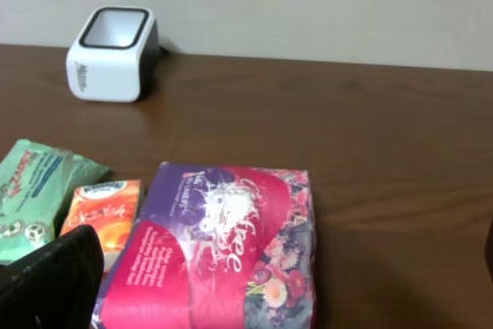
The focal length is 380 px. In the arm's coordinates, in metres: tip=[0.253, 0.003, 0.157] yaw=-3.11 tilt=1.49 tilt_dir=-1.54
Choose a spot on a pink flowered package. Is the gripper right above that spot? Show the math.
Pink flowered package: pixel (211, 270)
Spot straight below the gripper: below the picture
Offset right in the picture ≈ -0.037 m
Offset up in the picture ≈ 0.077 m
Picture right, in the arm's axes = (cos(yaw), sin(yaw)) = (cos(-3.11), sin(-3.11)) = (-1.000, -0.032)
Picture up, in the arm's axes = (-sin(yaw), cos(yaw)) = (0.032, -1.000)
Move = offset right × picture right + offset up × picture up = -0.037 × (-1.000, -0.032) + 0.077 × (0.032, -1.000) = (0.039, -0.076) m
Target = tip + move = (0.253, 0.003) + (0.039, -0.076) = (0.292, -0.073) m
Distance to move = √(0.039² + (-0.076)²) = 0.085 m
Lined up (within 0.02 m)? 0.085 ≥ 0.02, so no
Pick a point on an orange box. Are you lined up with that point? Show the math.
Orange box: pixel (104, 201)
Spot straight below the gripper: below the picture
Offset right in the picture ≈ -0.133 m
Offset up in the picture ≈ 0.154 m
Picture right, in the arm's axes = (cos(yaw), sin(yaw)) = (cos(-3.11), sin(-3.11)) = (-1.000, -0.032)
Picture up, in the arm's axes = (-sin(yaw), cos(yaw)) = (0.032, -1.000)
Move = offset right × picture right + offset up × picture up = -0.133 × (-1.000, -0.032) + 0.154 × (0.032, -1.000) = (0.138, -0.150) m
Target = tip + move = (0.253, 0.003) + (0.138, -0.150) = (0.391, -0.147) m
Distance to move = √(0.138² + (-0.150)²) = 0.204 m
Lined up (within 0.02 m)? 0.204 ≥ 0.02, so no
